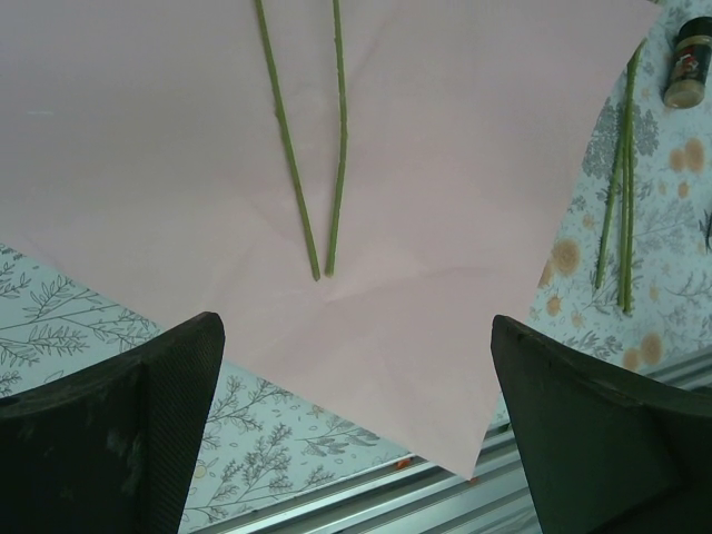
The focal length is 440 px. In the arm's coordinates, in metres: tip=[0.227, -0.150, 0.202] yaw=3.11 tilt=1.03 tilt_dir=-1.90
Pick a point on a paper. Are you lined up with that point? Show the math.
Paper: pixel (147, 184)
Where the gripper would land if lowered vertically: (245, 314)
Offset right in the picture ≈ -0.070 m
Offset up in the picture ≈ 0.089 m
Picture right, in the arm's axes = (cos(yaw), sin(yaw)) = (cos(3.11), sin(3.11)) = (-1.000, 0.032)
Picture up, in the arm's axes = (-sin(yaw), cos(yaw)) = (-0.032, -1.000)
Move = offset right · picture right + offset up · picture up = -0.070 · (-1.000, 0.032) + 0.089 · (-0.032, -1.000) = (0.067, -0.091) m
Goal = tip + move = (0.227, -0.150) + (0.067, -0.091) = (0.294, -0.241) m
Distance to move = √(0.067² + (-0.091)²) = 0.113 m
Lined up (within 0.02 m)? 0.113 ≥ 0.02, so no
